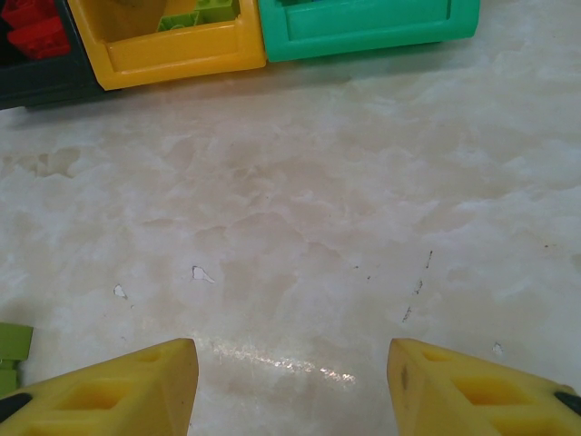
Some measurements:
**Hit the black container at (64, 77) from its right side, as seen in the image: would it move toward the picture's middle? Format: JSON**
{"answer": "no"}

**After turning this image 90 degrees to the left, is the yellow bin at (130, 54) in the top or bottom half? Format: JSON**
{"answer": "bottom"}

